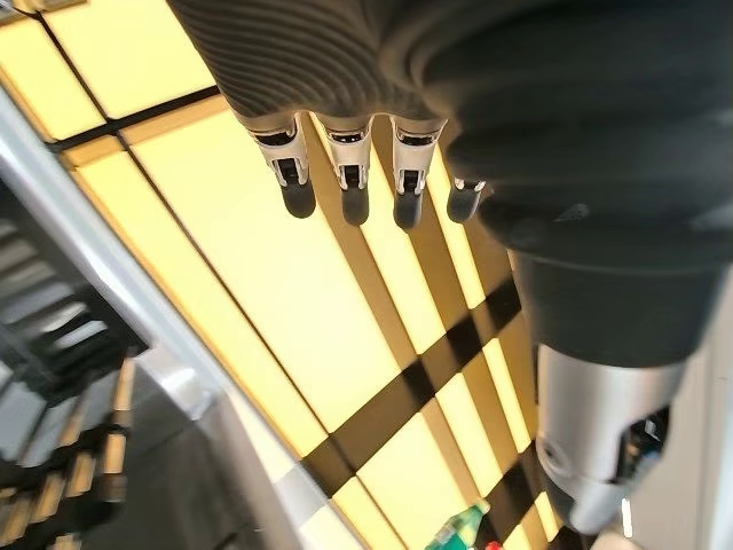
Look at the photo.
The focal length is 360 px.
> Which sits closer to the camera, pixel (x=306, y=198) or pixel (x=597, y=490), in this frame?
A) pixel (x=597, y=490)
B) pixel (x=306, y=198)
A
> How far away from the viewer does pixel (x=425, y=70) sit?
A) 0.04 metres
B) 0.06 metres
C) 0.09 metres
B
> What's the depth of pixel (x=389, y=73) in this frame?
A) 0.14 metres
B) 0.07 metres
C) 0.10 metres
B
> What's the depth of pixel (x=649, y=331) in this frame?
A) 0.11 metres
B) 0.06 metres
C) 0.36 metres
D) 0.20 metres
B
